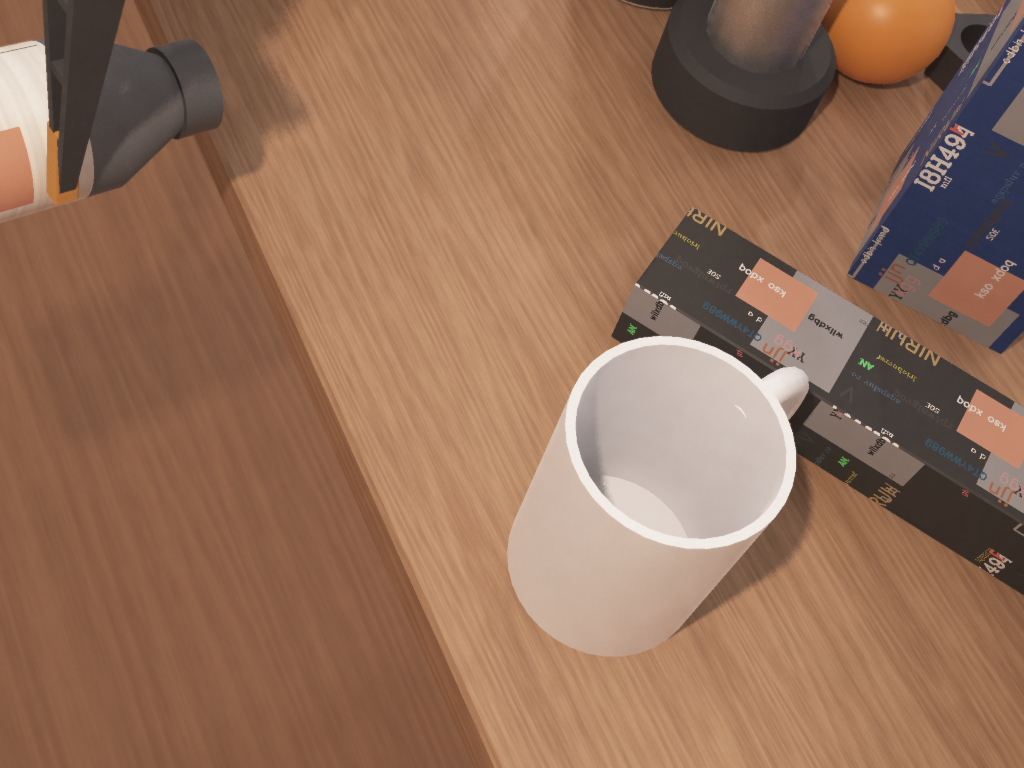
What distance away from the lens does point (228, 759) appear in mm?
1115

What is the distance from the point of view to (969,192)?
0.483m

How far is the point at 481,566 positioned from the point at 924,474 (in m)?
0.163

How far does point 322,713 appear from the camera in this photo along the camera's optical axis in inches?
45.22

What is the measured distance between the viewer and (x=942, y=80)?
2.004ft

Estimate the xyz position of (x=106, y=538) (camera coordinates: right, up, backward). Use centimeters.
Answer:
(-37.4, -14.3, -119.3)

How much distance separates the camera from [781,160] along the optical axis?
1.879ft

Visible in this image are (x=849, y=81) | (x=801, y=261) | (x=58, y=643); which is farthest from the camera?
(x=58, y=643)

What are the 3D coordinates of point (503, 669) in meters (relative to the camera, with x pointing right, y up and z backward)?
(-0.003, -0.096, -0.433)

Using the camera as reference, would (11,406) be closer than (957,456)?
No

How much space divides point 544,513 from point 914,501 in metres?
0.159

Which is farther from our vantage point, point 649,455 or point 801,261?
point 801,261

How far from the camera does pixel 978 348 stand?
539mm

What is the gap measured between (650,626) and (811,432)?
0.111 m

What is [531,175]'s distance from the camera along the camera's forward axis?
1.780ft

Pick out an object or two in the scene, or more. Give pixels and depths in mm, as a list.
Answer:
- mug (666, 473): 458 mm

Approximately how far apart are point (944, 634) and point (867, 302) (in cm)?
14.4

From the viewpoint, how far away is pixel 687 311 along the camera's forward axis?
47.4 cm
